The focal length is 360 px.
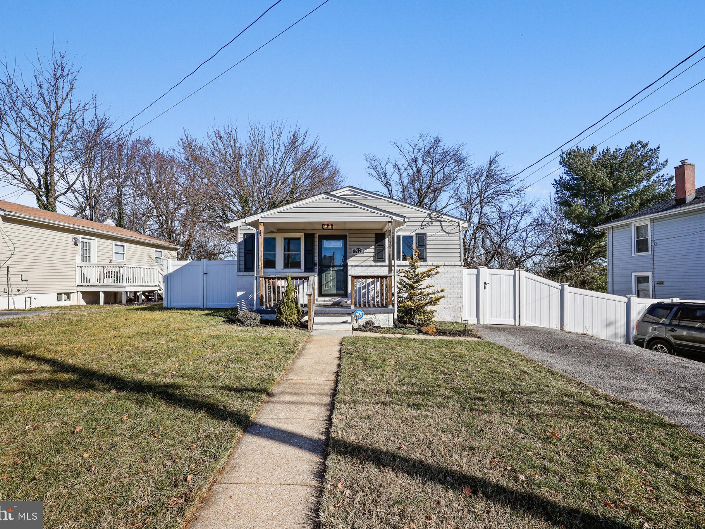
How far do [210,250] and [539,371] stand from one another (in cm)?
2898

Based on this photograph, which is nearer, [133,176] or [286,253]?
[286,253]

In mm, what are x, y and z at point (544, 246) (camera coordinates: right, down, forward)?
(14315, -1359, 26658)

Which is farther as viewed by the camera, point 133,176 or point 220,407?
point 133,176

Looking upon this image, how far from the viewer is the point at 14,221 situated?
1381cm

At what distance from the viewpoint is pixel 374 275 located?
406 inches

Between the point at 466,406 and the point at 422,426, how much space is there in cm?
85

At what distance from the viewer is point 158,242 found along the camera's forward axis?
21.5 m

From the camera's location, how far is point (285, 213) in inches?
407

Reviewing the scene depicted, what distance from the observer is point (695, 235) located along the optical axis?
13.9m

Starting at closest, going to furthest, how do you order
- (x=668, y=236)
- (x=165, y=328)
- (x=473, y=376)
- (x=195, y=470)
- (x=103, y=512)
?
(x=103, y=512), (x=195, y=470), (x=473, y=376), (x=165, y=328), (x=668, y=236)

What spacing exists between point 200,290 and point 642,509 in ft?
45.9

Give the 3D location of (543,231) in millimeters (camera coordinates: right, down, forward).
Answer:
(14387, -2514, 26954)

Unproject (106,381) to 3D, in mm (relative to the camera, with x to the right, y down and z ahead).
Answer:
(-3275, 1564, 4780)

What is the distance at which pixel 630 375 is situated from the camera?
605 centimetres

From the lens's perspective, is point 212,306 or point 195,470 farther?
point 212,306

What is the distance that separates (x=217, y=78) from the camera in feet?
27.6

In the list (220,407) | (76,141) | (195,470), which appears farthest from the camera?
(76,141)

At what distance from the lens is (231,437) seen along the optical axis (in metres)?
3.41

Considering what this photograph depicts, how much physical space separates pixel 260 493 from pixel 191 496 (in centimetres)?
48

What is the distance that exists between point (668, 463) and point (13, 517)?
502 cm

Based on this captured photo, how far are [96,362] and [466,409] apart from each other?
5533 mm

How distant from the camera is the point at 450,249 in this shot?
12513mm
